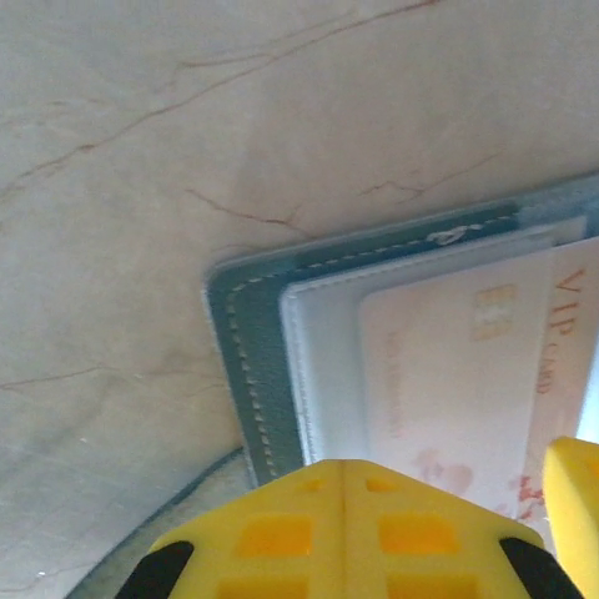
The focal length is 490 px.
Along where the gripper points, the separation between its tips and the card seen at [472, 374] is 14 mm.
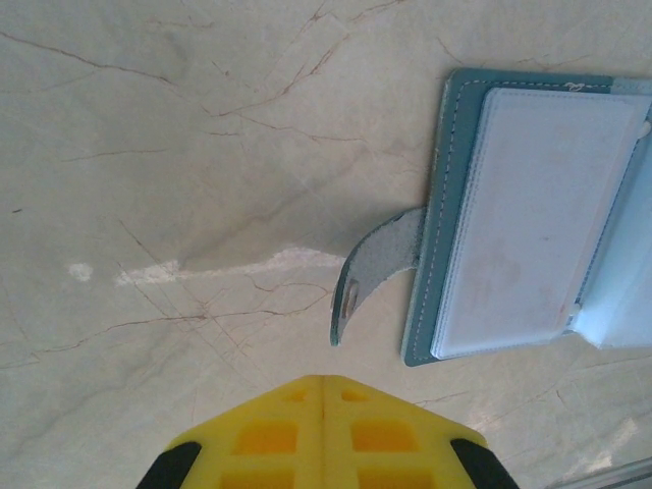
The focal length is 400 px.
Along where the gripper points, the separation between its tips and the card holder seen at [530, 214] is 53 mm.
